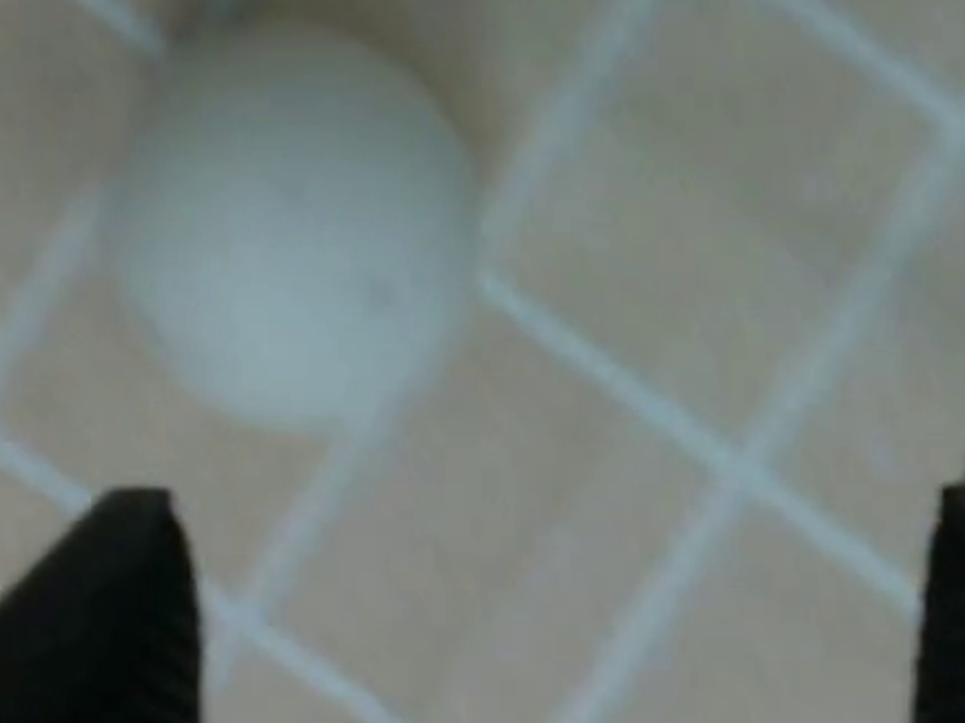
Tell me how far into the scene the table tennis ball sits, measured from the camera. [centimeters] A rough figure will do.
22 cm
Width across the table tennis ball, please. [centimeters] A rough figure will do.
4 cm
